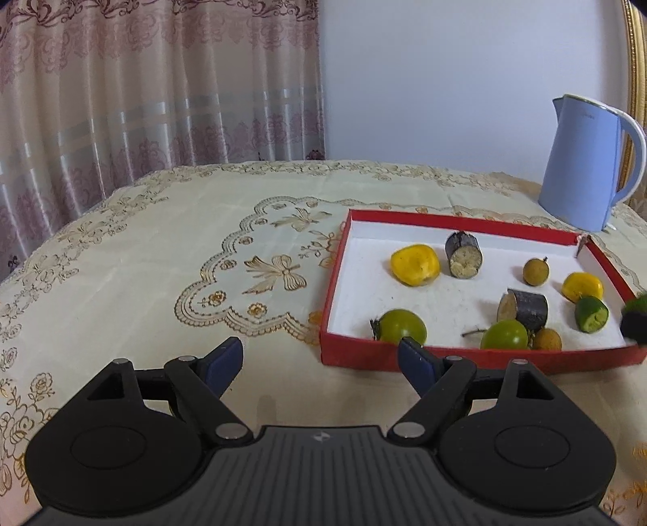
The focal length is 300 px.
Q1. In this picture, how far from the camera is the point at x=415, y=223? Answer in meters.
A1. 0.326 m

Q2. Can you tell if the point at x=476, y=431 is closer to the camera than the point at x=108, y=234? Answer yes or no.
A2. yes

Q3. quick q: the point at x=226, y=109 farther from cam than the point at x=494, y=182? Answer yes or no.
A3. yes

